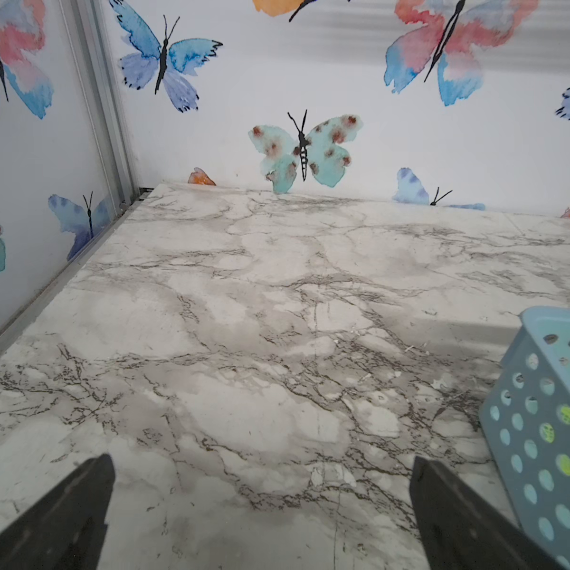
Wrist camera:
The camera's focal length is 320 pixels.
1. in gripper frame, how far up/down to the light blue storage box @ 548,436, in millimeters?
Shift 48 mm down.
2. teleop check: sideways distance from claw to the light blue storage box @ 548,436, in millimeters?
Close to 148 mm right.
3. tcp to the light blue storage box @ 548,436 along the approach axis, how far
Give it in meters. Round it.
0.05 m.
